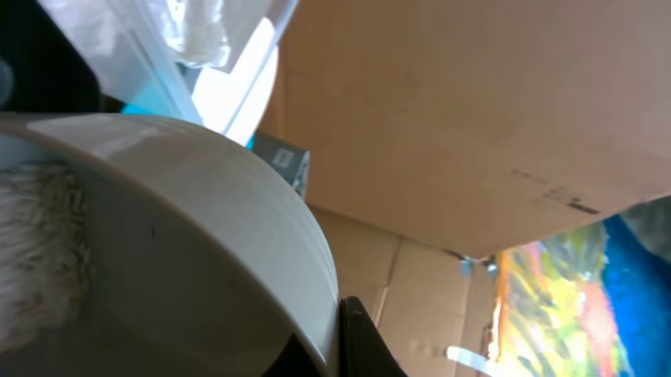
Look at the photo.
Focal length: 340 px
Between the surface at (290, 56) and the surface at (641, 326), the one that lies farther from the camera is the surface at (641, 326).
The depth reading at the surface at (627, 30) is 42cm.
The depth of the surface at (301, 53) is 62cm.
